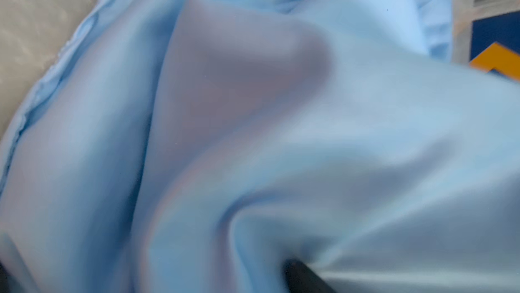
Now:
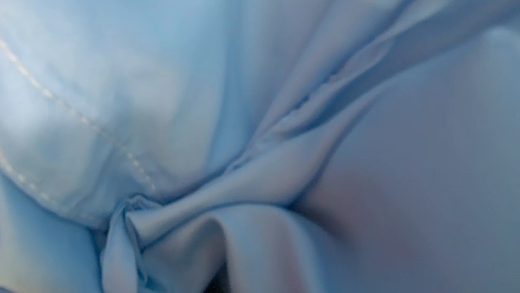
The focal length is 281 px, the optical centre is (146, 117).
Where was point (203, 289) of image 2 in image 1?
moved
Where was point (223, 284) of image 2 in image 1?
moved
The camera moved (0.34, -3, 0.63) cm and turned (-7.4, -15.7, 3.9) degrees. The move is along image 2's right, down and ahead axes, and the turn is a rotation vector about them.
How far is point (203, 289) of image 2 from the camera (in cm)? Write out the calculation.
Match in image 1: it moved, so can't triangulate
Depth by eye ~ 7.8 cm
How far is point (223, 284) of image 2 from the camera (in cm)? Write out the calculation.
Match in image 1: it moved, so can't triangulate
Depth by eye ~ 7.7 cm
